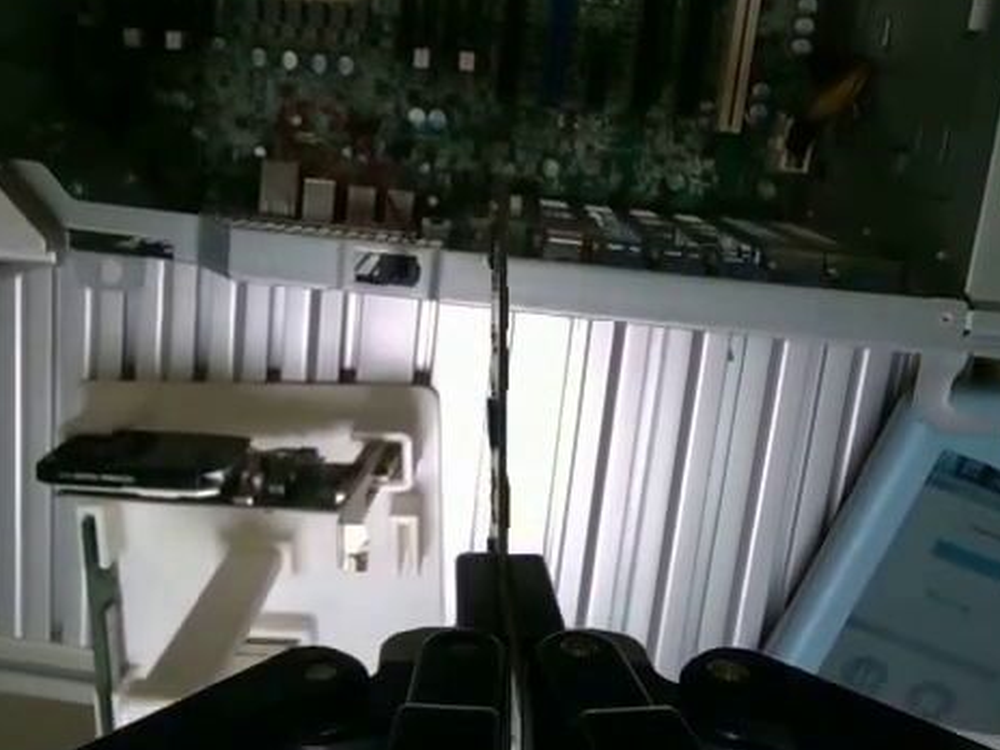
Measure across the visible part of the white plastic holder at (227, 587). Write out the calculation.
Real size ≈ 18.2 cm
Edges: (97, 554), (439, 543)
Size in the image = √((439 - 97)² + (554 - 543)²) = 342 px
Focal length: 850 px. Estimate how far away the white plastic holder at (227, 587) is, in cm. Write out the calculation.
Depth = focal length × real size / size in the image = 850 × 18.2 / 342 = 45.2 cm
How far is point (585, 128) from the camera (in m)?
0.399
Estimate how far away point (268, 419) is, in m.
0.448
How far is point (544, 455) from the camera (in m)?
0.445
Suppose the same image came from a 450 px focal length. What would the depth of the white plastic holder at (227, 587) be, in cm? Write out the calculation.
Depth = focal length × real size / size in the image = 450 × 18.2 / 342 = 23.9 cm
